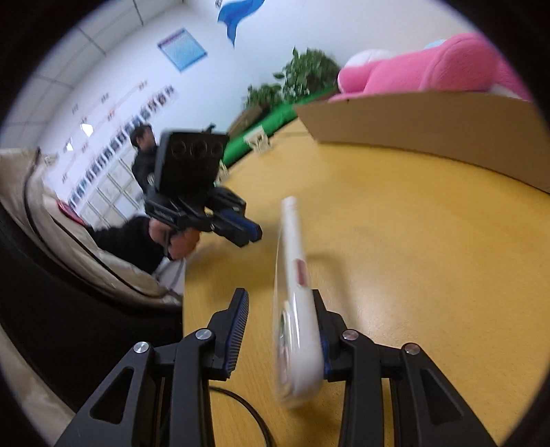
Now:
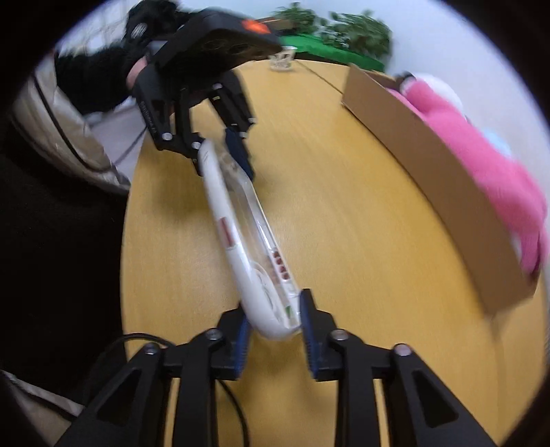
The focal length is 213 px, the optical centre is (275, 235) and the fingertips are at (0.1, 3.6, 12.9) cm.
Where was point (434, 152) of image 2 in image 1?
[382, 109]
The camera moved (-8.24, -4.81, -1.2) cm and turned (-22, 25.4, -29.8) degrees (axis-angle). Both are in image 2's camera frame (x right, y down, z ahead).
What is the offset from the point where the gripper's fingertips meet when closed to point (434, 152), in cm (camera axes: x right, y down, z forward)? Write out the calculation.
Same point in image 1: (382, 109)
Lens distortion: too large to triangulate
Depth by eye ≈ 20.1 cm
Right of the camera ≈ 20.3 cm
Down from the camera ≈ -10.7 cm
From the fingertips = (right, down, depth) − fingertips = (20.3, -10.7, 20.1) − (0.1, 3.6, 12.9) = (20.2, -14.3, 7.2) cm
Between the fingers? no
